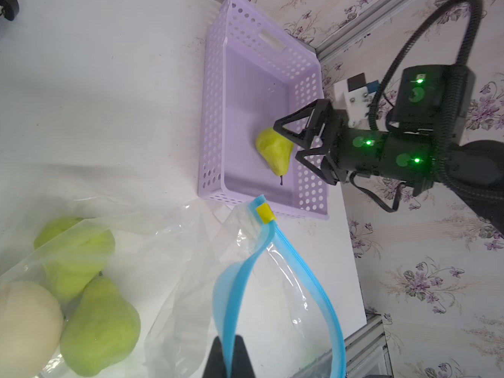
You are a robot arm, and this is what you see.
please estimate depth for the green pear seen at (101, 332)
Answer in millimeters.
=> Close to 251 millimeters.
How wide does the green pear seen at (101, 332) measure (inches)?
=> 2.7 inches
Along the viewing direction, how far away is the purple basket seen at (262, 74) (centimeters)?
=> Roughly 56.1 centimeters from the viewpoint.
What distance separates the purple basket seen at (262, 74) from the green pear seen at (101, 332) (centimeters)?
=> Roughly 53.5 centimeters.
